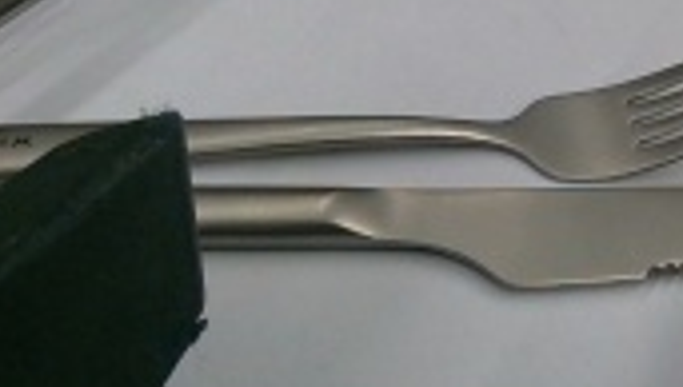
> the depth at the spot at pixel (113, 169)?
0.079m.
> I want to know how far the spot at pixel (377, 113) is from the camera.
0.188m.
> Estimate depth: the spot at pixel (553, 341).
0.156m.
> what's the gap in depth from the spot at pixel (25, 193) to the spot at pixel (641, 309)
0.080m.
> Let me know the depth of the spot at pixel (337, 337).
0.161m.
